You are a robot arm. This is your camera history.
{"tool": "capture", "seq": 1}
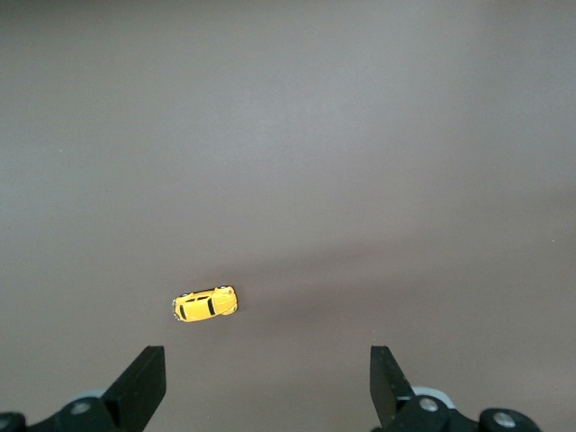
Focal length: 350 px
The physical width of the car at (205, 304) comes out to 0.04 meters.
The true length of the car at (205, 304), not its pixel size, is 0.11 meters.
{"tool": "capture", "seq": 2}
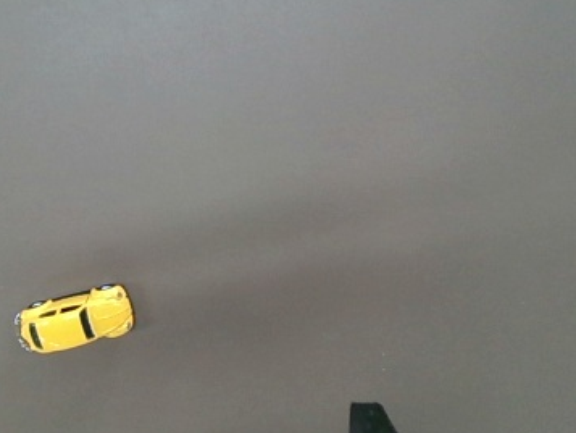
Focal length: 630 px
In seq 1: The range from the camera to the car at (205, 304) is 0.58 meters.
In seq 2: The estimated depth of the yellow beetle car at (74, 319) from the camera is 0.57 meters.
